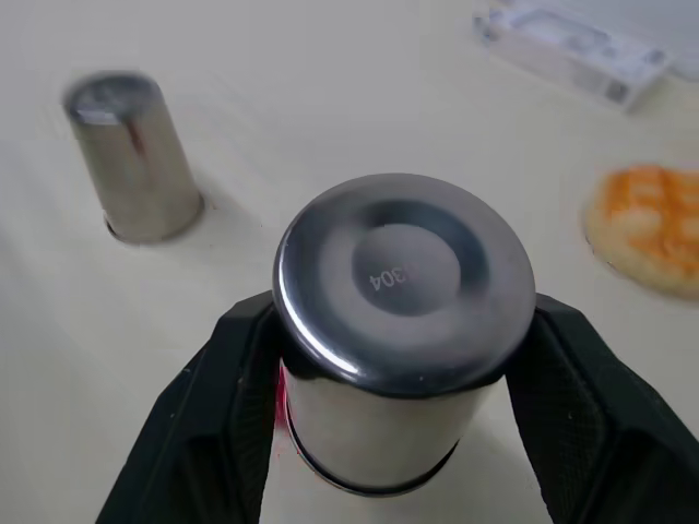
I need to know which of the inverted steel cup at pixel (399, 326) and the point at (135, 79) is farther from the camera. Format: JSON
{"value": "point at (135, 79)"}
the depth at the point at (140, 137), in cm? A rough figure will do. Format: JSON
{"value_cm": 20}
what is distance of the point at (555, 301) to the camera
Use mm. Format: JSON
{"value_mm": 84}
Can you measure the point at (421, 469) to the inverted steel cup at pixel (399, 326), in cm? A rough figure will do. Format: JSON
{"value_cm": 4}
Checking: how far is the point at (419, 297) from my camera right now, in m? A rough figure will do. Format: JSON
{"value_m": 0.08}
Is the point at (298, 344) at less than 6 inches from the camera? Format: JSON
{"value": true}
